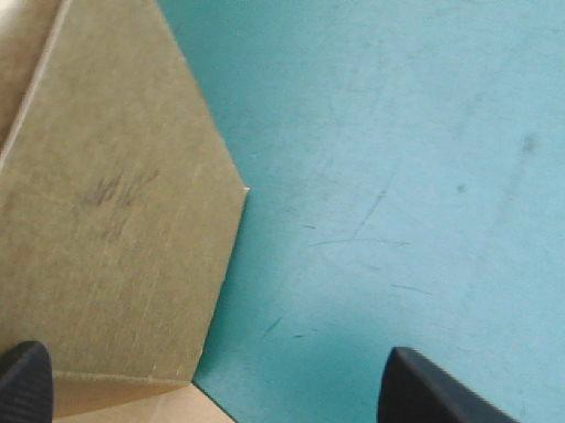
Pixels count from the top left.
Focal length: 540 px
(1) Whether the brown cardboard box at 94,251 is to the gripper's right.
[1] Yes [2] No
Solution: 2
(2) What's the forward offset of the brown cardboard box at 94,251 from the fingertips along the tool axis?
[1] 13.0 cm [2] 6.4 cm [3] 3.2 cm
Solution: 3
